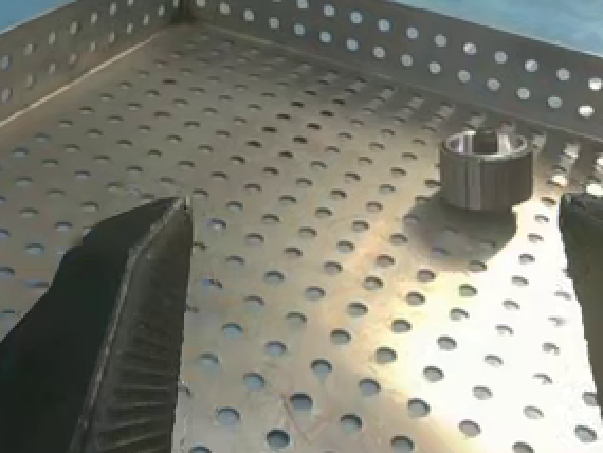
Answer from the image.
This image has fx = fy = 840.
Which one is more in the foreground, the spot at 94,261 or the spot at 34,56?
The spot at 94,261
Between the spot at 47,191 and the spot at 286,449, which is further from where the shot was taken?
The spot at 47,191
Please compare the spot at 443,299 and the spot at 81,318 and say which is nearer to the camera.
The spot at 81,318
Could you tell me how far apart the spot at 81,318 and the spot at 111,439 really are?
0.012 meters
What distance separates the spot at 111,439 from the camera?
0.069 meters
